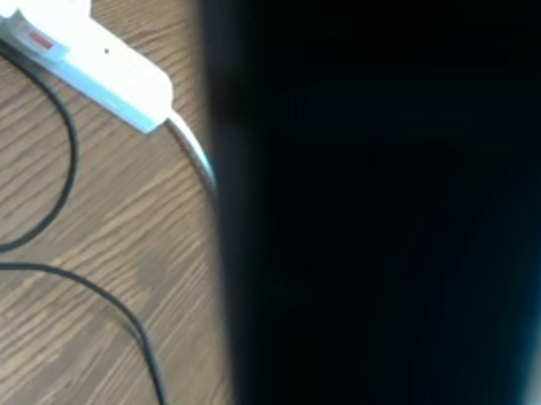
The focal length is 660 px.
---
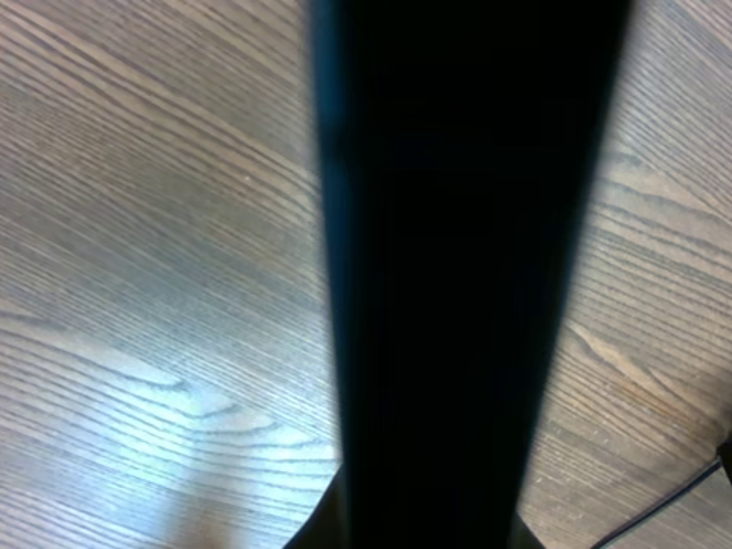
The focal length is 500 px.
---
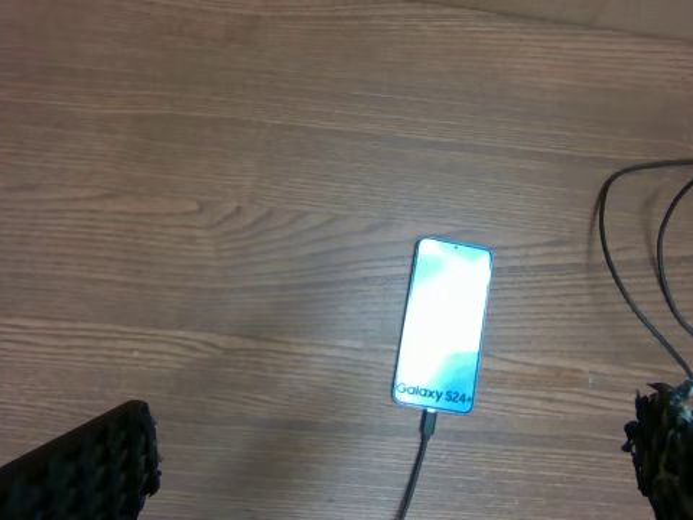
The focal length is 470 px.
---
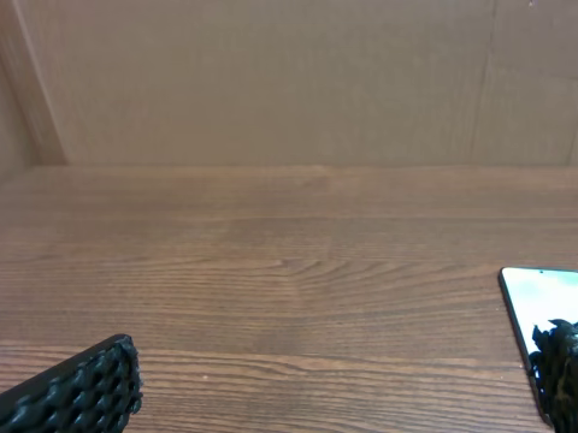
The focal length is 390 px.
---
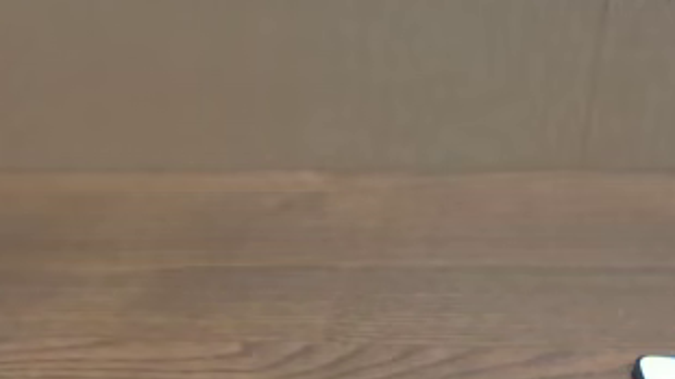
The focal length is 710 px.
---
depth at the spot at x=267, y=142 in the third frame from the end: 18.7 in.
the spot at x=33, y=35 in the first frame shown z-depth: 20.3 in.
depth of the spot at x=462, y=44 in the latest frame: 22.9 in.
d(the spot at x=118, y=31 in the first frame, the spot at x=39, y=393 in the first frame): 14.0 in.
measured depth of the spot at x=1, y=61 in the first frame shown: 21.1 in.
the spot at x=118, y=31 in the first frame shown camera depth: 25.6 in.
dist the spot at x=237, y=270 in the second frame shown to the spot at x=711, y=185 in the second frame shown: 13.2 in.
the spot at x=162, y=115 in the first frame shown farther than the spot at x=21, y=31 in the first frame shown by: 3.6 in.
